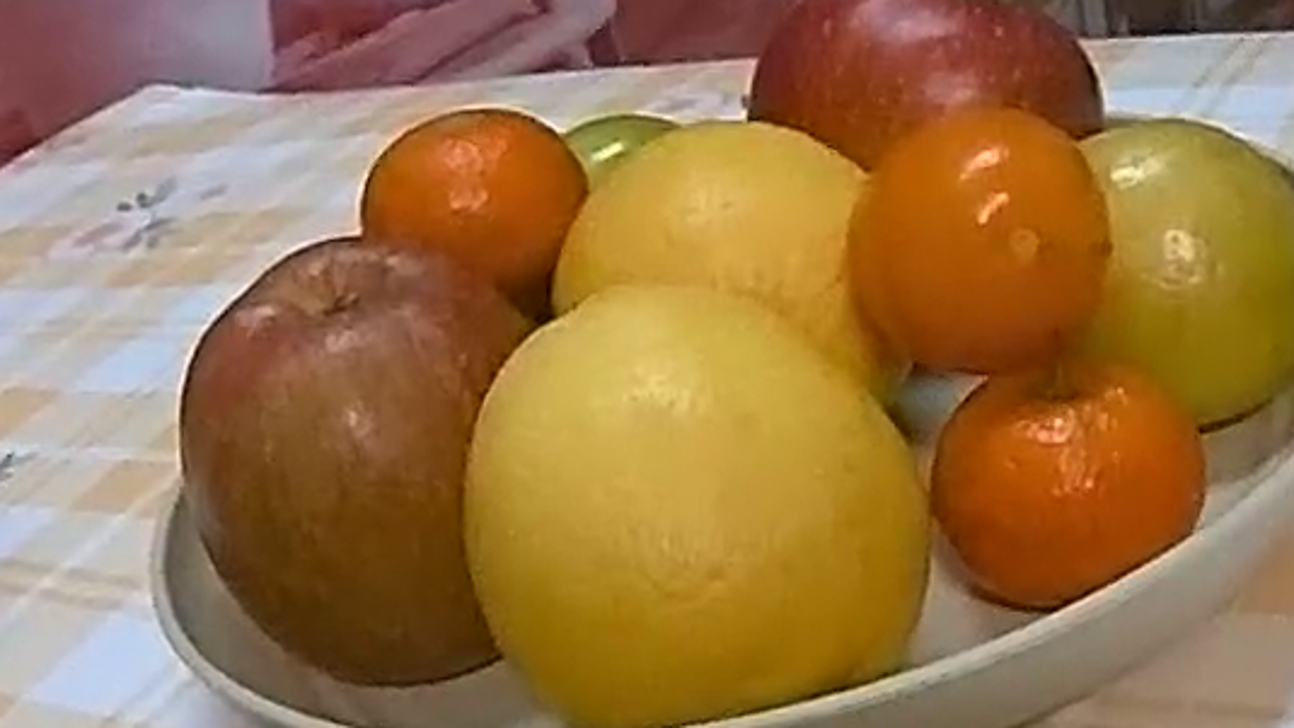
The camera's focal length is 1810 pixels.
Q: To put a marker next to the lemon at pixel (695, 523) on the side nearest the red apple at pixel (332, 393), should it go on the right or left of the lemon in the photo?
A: left
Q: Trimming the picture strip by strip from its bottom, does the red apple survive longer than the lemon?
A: yes
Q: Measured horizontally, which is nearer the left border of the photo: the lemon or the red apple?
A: the red apple
